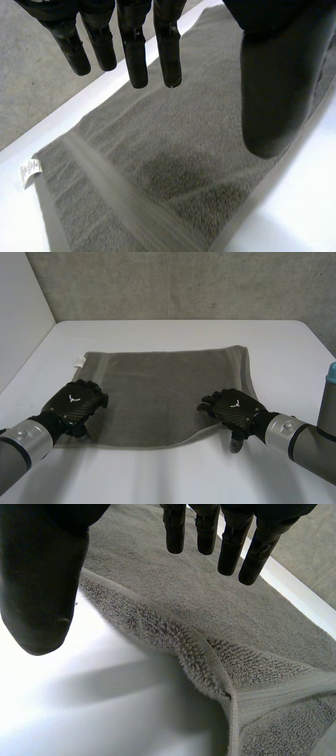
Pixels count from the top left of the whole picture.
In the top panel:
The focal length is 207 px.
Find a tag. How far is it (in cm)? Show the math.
Location: (31, 171)
Opposite edges: (21, 177), (39, 161)
Apparent span = sqrt((39 - 21)^2 + (177 - 161)^2) = 24 px
Real span: about 4.5 cm
Distance from the camera = focal length * real span / apparent span = 207 * 4.5 / 24 = 38.8 cm
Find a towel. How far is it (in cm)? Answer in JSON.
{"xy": [158, 174], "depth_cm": 22.8}
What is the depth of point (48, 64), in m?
0.63
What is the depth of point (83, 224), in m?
0.22
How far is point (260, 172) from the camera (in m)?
0.18
